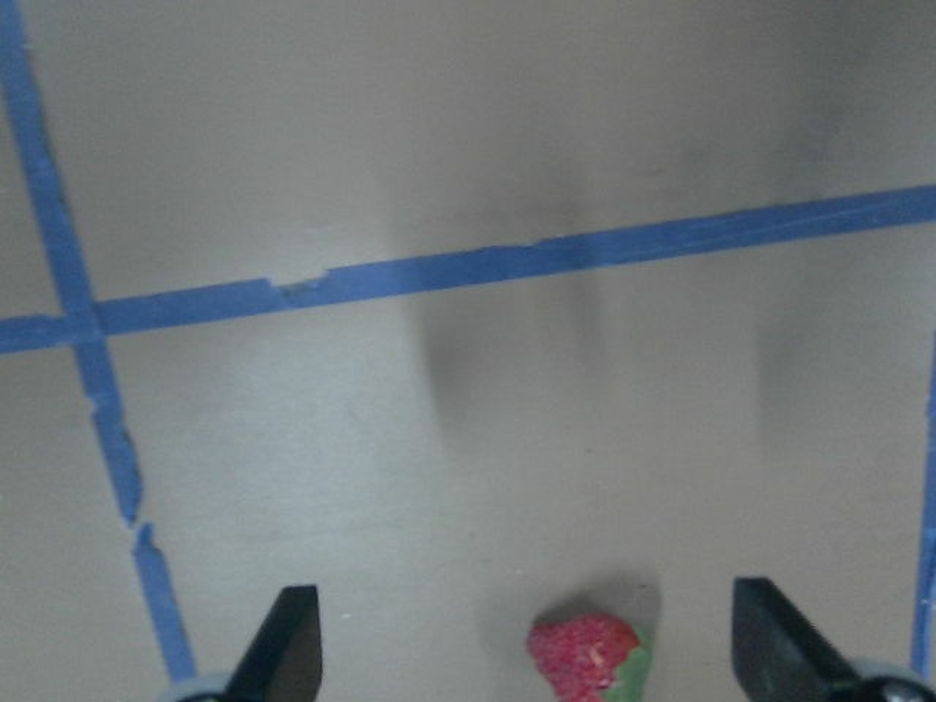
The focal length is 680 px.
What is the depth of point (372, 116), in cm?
17.4
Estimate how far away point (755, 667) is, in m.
0.134
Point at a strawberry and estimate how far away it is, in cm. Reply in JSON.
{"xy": [593, 658], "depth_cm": 19.4}
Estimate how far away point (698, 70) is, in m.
0.172
